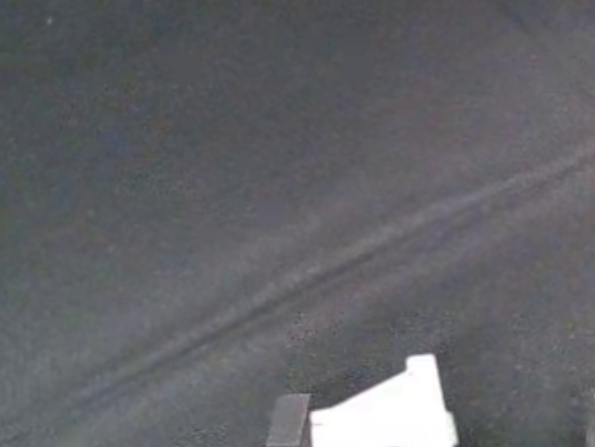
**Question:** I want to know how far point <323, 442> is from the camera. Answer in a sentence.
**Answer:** Along the camera's viewing axis, point <323, 442> is 199 mm out.

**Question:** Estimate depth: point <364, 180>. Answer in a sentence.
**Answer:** Along the camera's viewing axis, point <364, 180> is 246 mm out.

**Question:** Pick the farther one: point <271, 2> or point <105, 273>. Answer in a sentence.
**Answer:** Between point <271, 2> and point <105, 273>, the greater distance from the camera belongs to point <271, 2>.

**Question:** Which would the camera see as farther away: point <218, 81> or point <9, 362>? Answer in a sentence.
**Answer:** Between point <218, 81> and point <9, 362>, the greater distance from the camera belongs to point <218, 81>.

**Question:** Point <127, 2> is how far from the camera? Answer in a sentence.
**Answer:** The camera's distance to point <127, 2> comes out to 305 mm.

